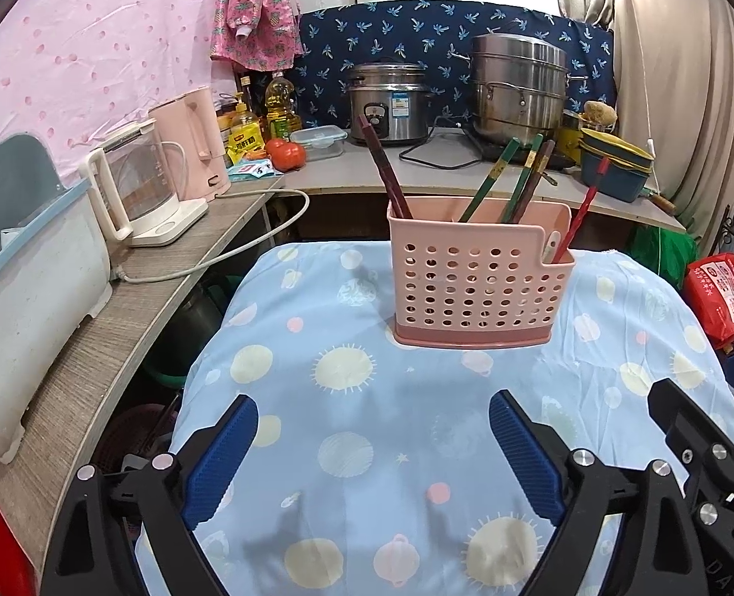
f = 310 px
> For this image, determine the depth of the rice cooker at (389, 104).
Approx. 74.5 centimetres.
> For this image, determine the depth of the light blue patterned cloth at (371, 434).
Approx. 26.0 centimetres.
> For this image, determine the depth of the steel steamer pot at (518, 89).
Approx. 57.3 centimetres.
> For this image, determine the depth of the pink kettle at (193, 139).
Approx. 48.5 centimetres.
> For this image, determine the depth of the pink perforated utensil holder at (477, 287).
Approx. 27.7 centimetres.
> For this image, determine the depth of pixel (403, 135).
Approx. 81.7 centimetres.
